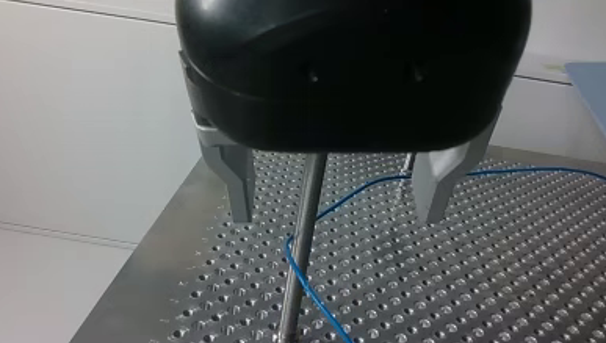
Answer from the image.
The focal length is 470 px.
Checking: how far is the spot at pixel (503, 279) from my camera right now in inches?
16.6 inches.
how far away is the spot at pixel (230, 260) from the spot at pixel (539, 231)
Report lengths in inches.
13.3 inches.
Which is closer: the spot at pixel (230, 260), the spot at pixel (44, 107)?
The spot at pixel (230, 260).
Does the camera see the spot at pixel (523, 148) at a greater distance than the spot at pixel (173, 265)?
Yes.
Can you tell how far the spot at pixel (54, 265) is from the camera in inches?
53.7 inches.
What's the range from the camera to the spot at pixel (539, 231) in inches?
20.2 inches.
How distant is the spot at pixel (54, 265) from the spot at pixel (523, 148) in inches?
52.1 inches.
